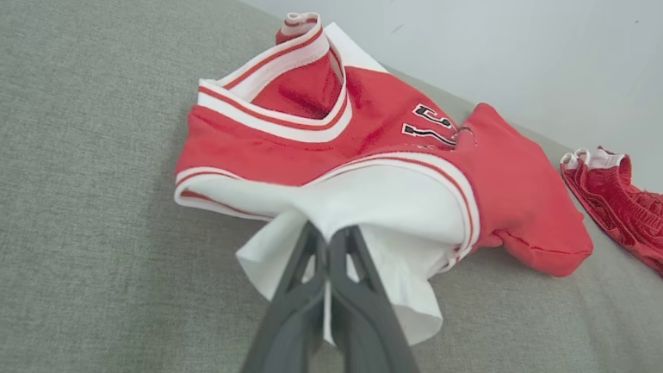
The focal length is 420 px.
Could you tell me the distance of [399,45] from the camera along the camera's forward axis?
2.121 feet

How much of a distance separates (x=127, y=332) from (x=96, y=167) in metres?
0.08

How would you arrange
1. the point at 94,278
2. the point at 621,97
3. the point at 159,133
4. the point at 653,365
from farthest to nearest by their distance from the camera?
the point at 621,97 > the point at 653,365 > the point at 159,133 > the point at 94,278

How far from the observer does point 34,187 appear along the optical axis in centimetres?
16.6

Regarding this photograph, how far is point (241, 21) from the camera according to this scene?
1.156 feet

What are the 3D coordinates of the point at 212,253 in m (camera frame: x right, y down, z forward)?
(-0.054, 0.030, 0.189)

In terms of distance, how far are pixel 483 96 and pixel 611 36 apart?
8.93 inches

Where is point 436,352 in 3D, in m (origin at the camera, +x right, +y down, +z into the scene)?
(0.056, 0.089, 0.227)

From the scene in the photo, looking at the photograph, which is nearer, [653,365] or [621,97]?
[653,365]

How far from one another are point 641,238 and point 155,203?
498 mm

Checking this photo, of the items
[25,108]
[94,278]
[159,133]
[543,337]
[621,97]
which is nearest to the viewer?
[94,278]

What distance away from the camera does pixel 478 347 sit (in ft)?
0.81

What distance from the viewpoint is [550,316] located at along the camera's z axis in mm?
301

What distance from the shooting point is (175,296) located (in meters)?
0.17

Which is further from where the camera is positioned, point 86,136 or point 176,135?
point 176,135

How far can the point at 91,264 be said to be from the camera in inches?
6.34

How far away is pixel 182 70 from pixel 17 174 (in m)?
0.12

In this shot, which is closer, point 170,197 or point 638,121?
point 170,197

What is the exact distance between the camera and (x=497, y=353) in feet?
0.82

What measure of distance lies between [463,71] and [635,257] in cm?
37.8

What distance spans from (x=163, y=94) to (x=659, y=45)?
0.86m

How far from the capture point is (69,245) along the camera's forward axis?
0.16 m

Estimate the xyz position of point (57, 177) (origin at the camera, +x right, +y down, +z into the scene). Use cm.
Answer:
(-11.6, -0.4, 17.4)
